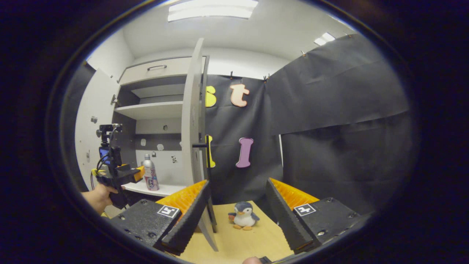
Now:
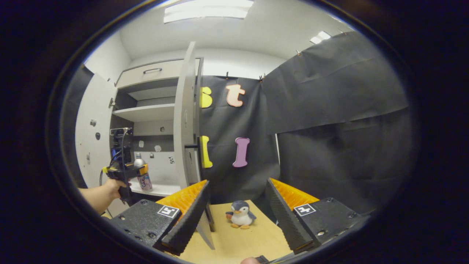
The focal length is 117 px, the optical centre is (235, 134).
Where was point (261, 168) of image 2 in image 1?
[264, 168]
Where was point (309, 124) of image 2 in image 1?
[314, 126]
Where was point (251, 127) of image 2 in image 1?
[255, 128]
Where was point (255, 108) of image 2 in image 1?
[259, 108]
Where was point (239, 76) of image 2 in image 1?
[244, 76]
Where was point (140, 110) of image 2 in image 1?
[142, 107]
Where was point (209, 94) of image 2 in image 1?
[213, 94]
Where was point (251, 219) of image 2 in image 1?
[254, 220]
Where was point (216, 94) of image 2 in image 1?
[220, 93]
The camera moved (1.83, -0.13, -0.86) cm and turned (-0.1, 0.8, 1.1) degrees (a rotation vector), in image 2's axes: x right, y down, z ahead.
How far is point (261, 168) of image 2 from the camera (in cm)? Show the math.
In image 1: (264, 168)
Lens distortion: too large to triangulate
Depth ≈ 104.3 cm
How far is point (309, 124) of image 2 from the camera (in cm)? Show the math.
In image 1: (314, 126)
Lens distortion: too large to triangulate
Depth ≈ 64.5 cm
